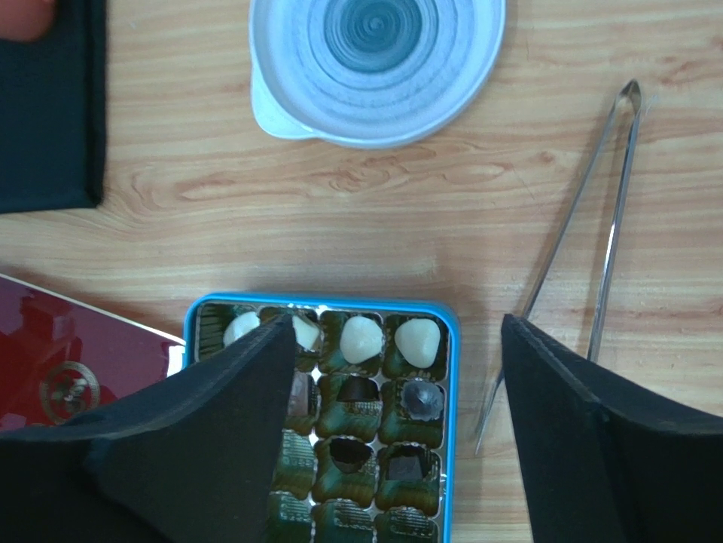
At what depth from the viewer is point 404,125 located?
13.87 inches

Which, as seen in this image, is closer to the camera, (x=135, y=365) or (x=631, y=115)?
(x=631, y=115)

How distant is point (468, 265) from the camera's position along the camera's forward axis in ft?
1.152

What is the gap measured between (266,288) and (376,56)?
0.634 feet

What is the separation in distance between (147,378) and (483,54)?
0.360m

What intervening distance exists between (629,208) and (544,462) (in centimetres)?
28.4

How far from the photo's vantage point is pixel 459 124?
353mm

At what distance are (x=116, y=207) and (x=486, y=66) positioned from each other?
0.315m

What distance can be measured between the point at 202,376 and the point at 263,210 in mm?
299

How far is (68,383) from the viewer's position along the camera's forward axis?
1.385 ft

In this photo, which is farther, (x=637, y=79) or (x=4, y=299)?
(x=4, y=299)

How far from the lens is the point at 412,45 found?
35.1 centimetres

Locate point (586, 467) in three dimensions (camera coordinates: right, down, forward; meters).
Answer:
(0.037, 0.032, 0.076)

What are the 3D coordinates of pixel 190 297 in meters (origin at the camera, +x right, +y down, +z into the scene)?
(-0.137, 0.021, 0.401)

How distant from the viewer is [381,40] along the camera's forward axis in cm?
35.6

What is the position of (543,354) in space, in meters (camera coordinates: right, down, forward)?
(0.040, 0.018, 0.104)

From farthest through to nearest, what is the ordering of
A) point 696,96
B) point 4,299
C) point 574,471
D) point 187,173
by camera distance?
point 4,299 > point 187,173 > point 696,96 > point 574,471

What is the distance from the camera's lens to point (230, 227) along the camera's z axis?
15.46 inches

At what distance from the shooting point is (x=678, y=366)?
31.8 centimetres

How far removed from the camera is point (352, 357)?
0.331 m

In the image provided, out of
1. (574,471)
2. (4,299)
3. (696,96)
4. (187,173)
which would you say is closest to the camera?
(574,471)

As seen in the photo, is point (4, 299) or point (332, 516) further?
point (4, 299)

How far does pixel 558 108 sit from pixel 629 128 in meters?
0.051
